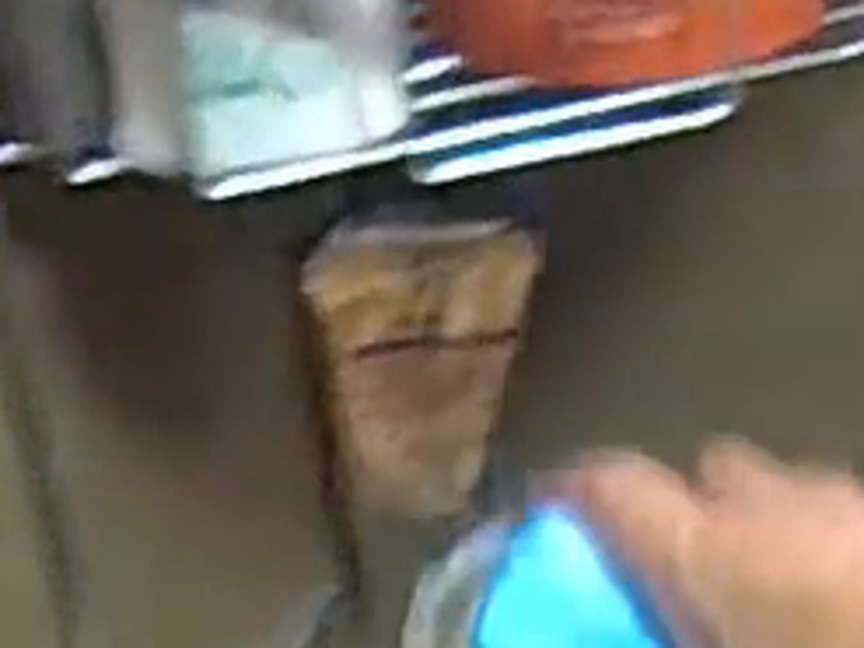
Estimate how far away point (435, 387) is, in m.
0.689
